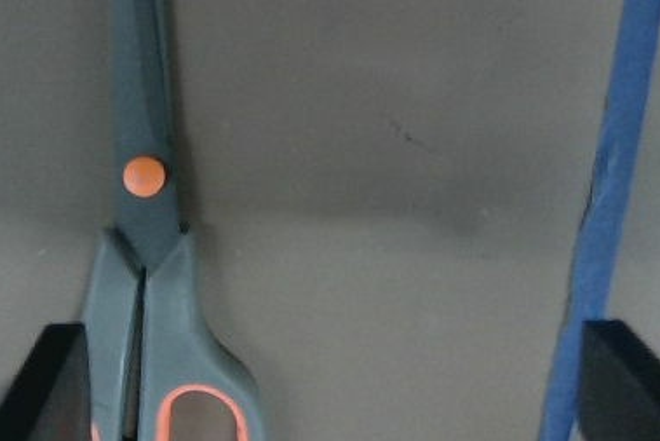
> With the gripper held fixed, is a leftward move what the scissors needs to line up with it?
no
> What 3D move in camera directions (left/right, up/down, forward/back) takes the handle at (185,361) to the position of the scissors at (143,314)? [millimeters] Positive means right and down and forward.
-11, -12, -1
